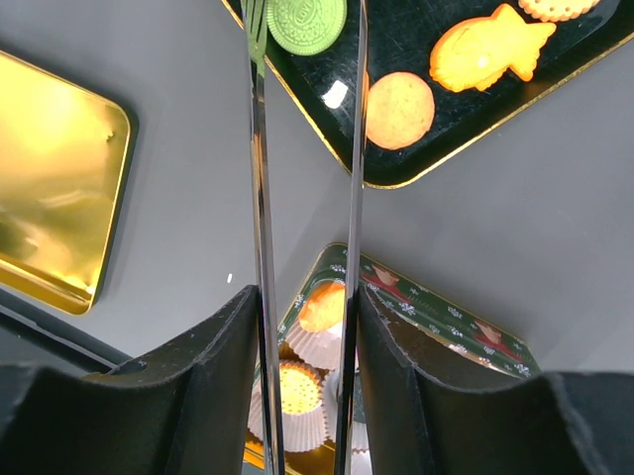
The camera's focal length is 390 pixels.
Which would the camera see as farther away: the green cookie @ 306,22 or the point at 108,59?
the point at 108,59
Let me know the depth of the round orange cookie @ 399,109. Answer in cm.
roughly 22.4 cm
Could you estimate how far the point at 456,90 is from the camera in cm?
roughly 21.3 cm
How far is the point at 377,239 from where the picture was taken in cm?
roughly 26.6 cm
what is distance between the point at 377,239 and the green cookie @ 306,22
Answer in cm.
roughly 14.0 cm
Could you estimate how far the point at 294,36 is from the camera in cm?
roughly 21.8 cm
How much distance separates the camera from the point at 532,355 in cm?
roughly 28.1 cm
